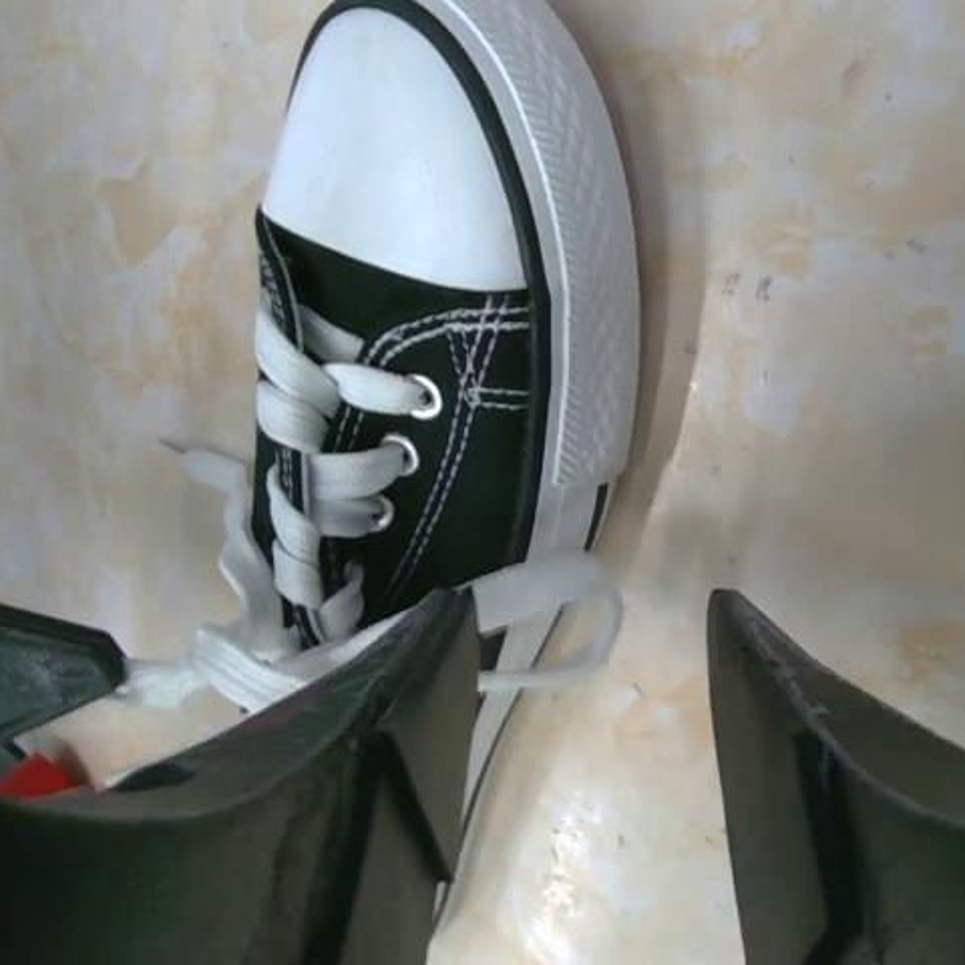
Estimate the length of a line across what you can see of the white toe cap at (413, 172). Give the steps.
Actual span: about 3.8 cm
Edge pixels: (387, 268), (444, 61)
Span in the image = sqrt((444 - 387)^2 + (268 - 61)^2) = 215 px
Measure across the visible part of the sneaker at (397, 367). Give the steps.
Actual span: about 7.7 cm
Edge pixels: (255, 326), (628, 436)
Span in the image = sqrt((628 - 255)^2 + (436 - 326)^2) = 389 px
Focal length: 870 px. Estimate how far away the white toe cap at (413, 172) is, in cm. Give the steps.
Depth = focal length * actual span / span in the image = 870 * 3.8 / 215 = 15.4 cm
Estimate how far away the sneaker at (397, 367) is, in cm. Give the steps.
Depth = focal length * actual span / span in the image = 870 * 7.7 / 389 = 17.2 cm
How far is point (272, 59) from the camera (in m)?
0.226
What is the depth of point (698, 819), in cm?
19.3
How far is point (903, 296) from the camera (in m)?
0.151
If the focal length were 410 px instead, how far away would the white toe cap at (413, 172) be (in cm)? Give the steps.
Depth = focal length * actual span / span in the image = 410 * 3.8 / 215 = 7.2 cm
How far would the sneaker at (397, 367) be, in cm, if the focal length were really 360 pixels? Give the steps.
Depth = focal length * actual span / span in the image = 360 * 7.7 / 389 = 7.1 cm
